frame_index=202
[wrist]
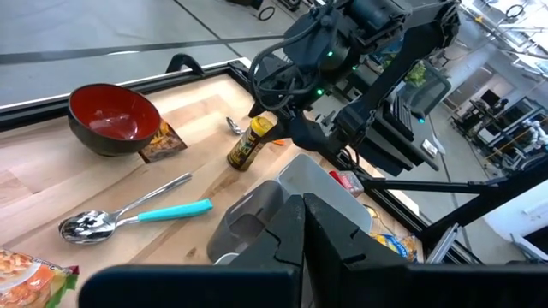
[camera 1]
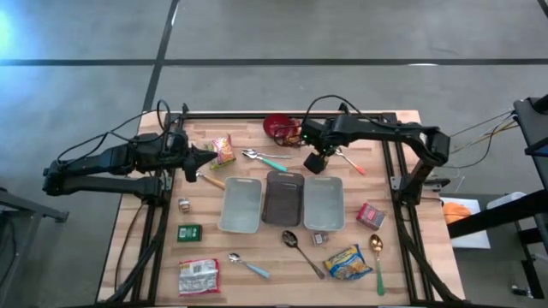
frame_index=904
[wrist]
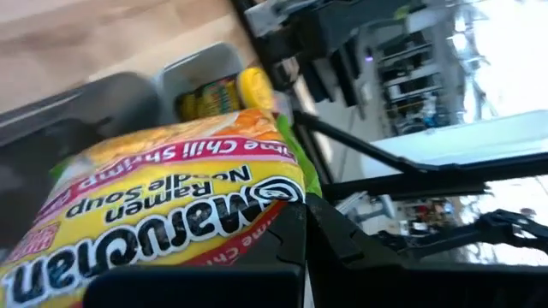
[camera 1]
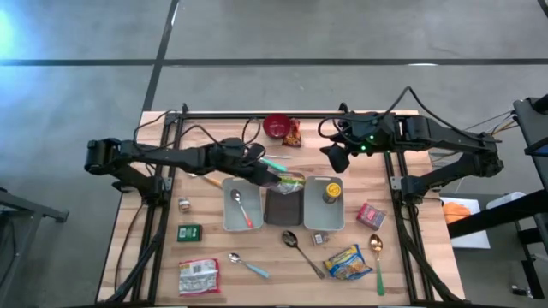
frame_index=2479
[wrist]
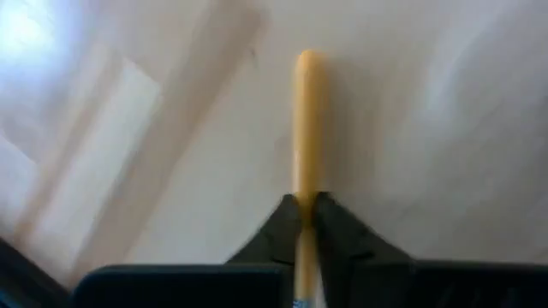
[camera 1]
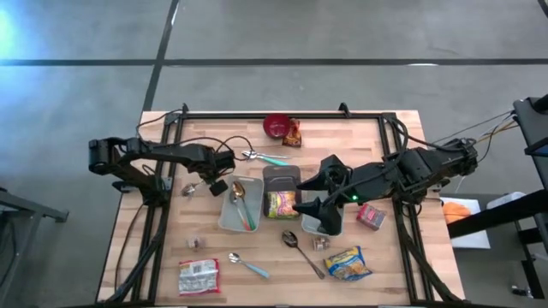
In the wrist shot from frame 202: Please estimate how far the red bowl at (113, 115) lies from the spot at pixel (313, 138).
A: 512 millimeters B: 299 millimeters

B

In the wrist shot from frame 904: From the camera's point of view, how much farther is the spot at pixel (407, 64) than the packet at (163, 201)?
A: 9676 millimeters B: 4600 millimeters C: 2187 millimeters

B

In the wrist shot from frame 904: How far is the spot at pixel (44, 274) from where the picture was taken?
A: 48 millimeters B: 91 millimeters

B

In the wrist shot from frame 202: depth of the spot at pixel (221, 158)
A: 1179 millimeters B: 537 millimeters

B

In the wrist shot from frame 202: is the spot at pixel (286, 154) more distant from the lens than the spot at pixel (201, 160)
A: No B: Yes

B

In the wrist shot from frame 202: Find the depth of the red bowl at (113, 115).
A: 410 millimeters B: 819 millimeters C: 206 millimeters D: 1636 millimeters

A

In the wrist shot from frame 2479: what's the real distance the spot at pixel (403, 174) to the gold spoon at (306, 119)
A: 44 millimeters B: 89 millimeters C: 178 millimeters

A

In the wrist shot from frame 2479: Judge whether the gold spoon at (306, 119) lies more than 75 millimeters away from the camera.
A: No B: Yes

B

